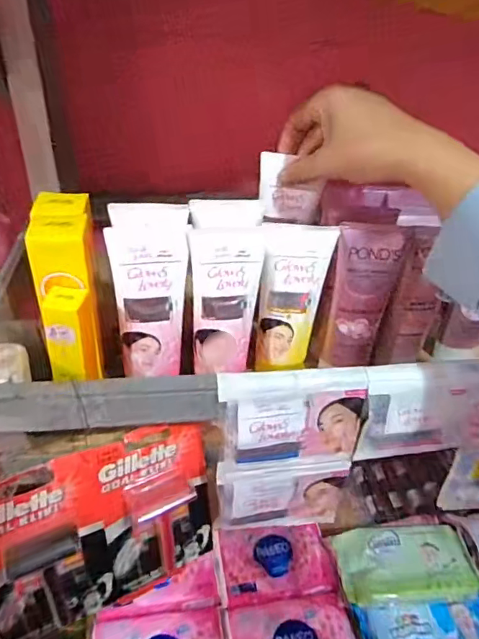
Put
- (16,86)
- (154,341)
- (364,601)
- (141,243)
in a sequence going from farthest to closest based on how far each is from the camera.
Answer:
(364,601) > (16,86) > (154,341) > (141,243)

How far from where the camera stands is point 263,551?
27.69 inches

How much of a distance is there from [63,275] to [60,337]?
1.76 inches

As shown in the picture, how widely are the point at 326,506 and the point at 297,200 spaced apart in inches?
10.48

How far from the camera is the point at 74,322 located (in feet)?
1.119

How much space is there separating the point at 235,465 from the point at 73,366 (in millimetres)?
142

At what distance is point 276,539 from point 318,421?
43.3cm

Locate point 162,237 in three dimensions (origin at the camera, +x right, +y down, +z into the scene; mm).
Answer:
(-55, -59, 342)

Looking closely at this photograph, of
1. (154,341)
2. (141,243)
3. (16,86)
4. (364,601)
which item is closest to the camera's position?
(141,243)

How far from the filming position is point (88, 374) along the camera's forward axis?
1.226 ft

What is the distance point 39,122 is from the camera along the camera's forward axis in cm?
44.1

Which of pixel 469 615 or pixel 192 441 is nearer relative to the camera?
pixel 192 441

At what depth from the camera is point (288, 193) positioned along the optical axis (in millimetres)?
409

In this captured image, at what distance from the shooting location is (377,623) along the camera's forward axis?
2.016ft

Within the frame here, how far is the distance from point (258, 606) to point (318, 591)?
0.083 metres

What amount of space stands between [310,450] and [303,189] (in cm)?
21.6

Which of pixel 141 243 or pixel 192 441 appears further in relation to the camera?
pixel 192 441

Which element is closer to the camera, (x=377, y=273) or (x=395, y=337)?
(x=377, y=273)

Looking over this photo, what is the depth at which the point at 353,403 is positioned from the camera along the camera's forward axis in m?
0.359

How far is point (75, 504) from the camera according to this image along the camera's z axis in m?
0.350

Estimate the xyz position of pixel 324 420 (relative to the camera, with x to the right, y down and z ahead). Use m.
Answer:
(0.064, 0.075, 0.364)

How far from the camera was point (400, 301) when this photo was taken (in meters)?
0.422

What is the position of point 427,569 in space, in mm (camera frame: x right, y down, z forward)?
(250, 331, 651)
